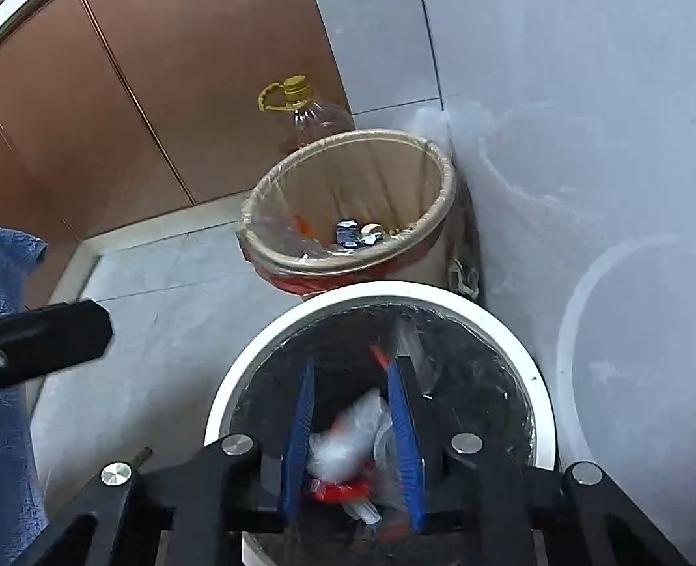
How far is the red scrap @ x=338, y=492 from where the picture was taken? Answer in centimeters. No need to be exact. Close to 33 centimeters.
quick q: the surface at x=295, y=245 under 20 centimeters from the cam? Nope
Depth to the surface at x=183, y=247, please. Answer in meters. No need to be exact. About 0.99 meters from the camera.
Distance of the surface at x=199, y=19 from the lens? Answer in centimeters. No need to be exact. Maybe 59 centimeters.
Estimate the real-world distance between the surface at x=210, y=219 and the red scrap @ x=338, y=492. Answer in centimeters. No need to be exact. They're about 82 centimeters apart.
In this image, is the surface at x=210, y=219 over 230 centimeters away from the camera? Nope
